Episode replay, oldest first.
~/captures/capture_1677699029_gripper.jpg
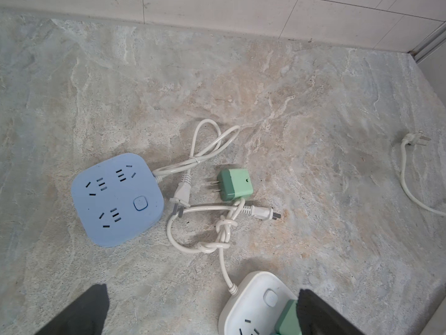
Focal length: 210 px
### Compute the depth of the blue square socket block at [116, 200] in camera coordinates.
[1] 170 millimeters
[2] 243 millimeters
2

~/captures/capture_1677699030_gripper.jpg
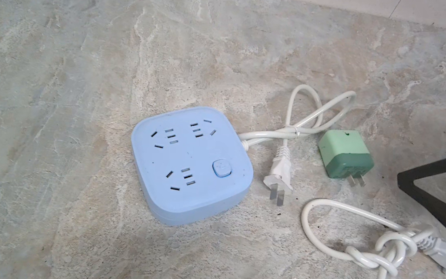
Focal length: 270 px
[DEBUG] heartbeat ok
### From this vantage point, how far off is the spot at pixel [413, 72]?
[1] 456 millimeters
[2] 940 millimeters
1

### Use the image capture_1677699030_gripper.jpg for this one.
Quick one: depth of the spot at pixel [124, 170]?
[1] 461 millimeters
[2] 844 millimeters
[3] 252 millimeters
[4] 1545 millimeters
3

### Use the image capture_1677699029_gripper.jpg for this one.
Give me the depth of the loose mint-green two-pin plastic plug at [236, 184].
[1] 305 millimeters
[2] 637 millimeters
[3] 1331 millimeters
1

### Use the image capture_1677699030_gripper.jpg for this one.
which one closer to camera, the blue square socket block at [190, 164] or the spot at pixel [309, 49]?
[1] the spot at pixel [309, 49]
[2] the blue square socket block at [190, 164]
2

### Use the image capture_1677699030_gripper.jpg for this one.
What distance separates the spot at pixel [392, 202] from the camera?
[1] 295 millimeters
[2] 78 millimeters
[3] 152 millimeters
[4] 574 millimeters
1

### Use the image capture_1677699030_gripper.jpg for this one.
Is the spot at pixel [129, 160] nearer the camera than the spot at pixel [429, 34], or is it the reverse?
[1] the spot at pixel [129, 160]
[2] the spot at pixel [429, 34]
1

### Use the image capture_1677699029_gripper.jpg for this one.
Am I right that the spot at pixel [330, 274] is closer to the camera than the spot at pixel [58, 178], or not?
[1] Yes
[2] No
2

